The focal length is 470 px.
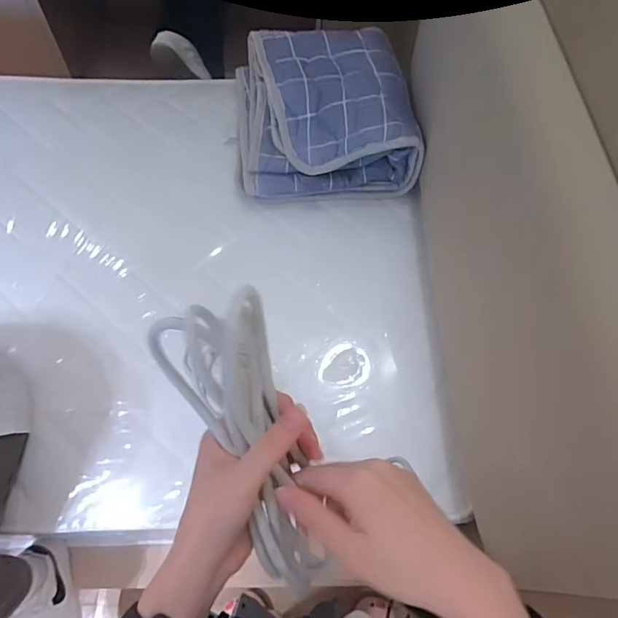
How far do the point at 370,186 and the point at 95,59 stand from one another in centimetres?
131.7

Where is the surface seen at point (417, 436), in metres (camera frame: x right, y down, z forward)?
(0.193, 0.226, 0.830)

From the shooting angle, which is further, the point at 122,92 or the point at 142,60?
the point at 142,60

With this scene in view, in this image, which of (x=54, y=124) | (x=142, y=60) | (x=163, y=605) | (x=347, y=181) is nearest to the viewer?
(x=163, y=605)

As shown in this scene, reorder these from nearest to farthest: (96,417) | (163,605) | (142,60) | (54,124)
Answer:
(163,605)
(96,417)
(54,124)
(142,60)

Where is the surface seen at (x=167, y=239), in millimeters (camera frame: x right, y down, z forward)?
(-314, -154, 1035)

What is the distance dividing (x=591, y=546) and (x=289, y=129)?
905 millimetres

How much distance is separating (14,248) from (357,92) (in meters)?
0.829

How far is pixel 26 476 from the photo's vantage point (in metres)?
0.827

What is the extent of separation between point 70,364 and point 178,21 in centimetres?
122.7

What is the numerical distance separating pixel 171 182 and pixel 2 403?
603 millimetres

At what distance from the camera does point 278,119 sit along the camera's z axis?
41.46 inches

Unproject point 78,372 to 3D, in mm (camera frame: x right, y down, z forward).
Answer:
(-446, 123, 905)

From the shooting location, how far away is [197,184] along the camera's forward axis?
1.112 meters

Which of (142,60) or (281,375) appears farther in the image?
(142,60)

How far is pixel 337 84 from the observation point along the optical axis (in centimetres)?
105.6

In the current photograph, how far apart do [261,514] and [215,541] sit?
0.114 feet

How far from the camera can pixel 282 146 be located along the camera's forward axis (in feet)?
3.377

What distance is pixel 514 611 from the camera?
10.11 inches

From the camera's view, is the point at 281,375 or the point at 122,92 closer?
the point at 281,375

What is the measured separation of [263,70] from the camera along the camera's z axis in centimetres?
111.0

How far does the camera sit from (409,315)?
3.063ft

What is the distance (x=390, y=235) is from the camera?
1049 millimetres
